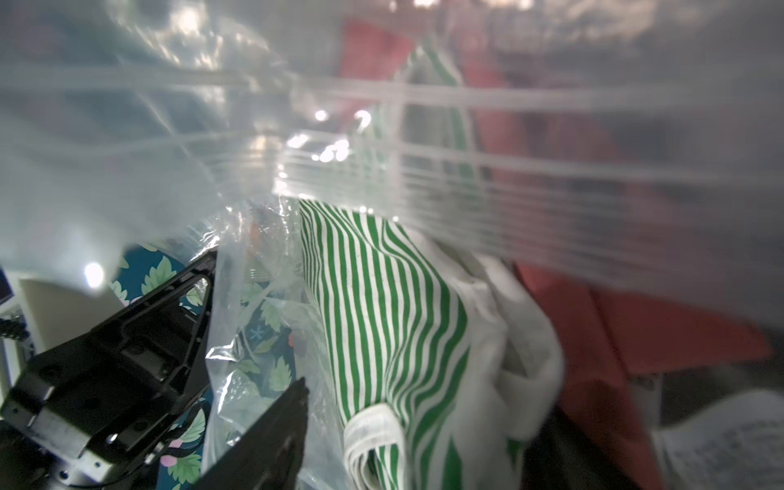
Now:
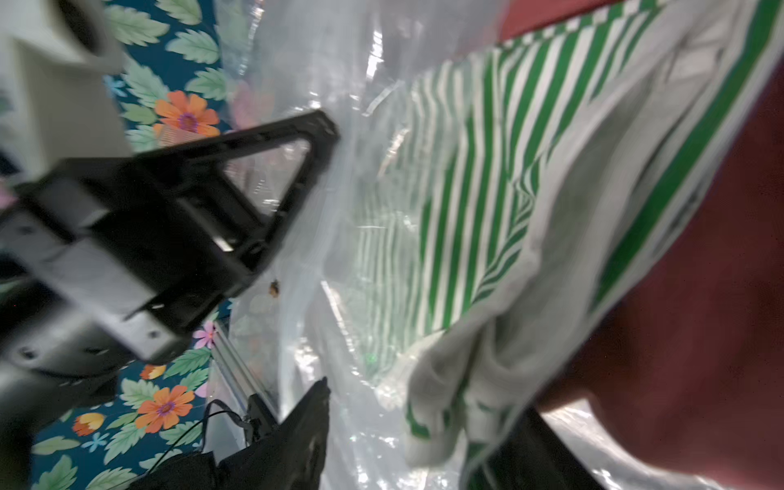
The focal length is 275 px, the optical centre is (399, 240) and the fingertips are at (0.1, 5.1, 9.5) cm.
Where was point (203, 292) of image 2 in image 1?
[150, 416]
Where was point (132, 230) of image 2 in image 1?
[83, 388]
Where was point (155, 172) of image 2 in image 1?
[104, 338]
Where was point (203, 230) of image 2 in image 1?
[143, 369]
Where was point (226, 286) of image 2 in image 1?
[167, 407]
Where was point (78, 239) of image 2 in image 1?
[41, 410]
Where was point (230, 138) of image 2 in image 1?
[150, 295]
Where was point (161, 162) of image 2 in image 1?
[107, 330]
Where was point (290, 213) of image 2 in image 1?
[204, 338]
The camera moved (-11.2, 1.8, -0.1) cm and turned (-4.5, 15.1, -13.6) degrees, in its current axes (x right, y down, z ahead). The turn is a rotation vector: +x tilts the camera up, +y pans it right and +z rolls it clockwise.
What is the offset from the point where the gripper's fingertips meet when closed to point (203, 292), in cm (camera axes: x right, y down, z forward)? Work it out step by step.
Match in image 1: (150, 416)
Lens distortion: small
Without the rotation = (150, 416) rotated by (4.5, -15.1, 13.6) degrees = (-60, 354)
Parallax in x = -60 - 203 = -263 px
Pixels from centre = -60 - 399 = -459 px
Depth = (focal length · move right - pixels from centre · move ahead) / parallax = (275 · (-11.2) - (-459) · (-0.1)) / (-263) = (-3080 - 45.9) / (-263) = -3125.9 / (-263) = 11.9 cm
Right of the camera ≈ -8.6 cm
Down from the camera ≈ 2.1 cm
From the fingertips = (right, down, depth) - fingertips = (-8.6, 2.1, 11.9) - (0.1, 5.1, 9.5) = (-8.7, -3.0, 2.4) cm
Would the fingertips close on that exact spot? no
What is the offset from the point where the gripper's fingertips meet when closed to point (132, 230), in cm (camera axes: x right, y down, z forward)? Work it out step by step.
Match in image 1: (83, 388)
Lens distortion: small
Without the rotation = (83, 388) rotated by (4.5, -15.1, 13.6) degrees = (-190, 304)
Parallax in x = -190 - 132 = -322 px
Pixels from centre = -190 - 399 = -589 px
Depth = (focal length · move right - pixels from centre · move ahead) / parallax = (275 · (-11.2) - (-589) · (-0.1)) / (-322) = (-3080 - 58.9) / (-322) = -3138.9 / (-322) = 9.7 cm
Right of the camera = (x - centre x) · depth / focal length = (132 - 399) · 9.7 / 275 = -9.4 cm
Down from the camera = (y - centre y) · depth / focal length = (230 - 240) · 9.7 / 275 = -0.4 cm
From the fingertips = (right, down, depth) - fingertips = (-9.4, -0.4, 9.7) - (0.1, 5.1, 9.5) = (-9.5, -5.5, 0.2) cm
Would the fingertips close on that exact spot? no
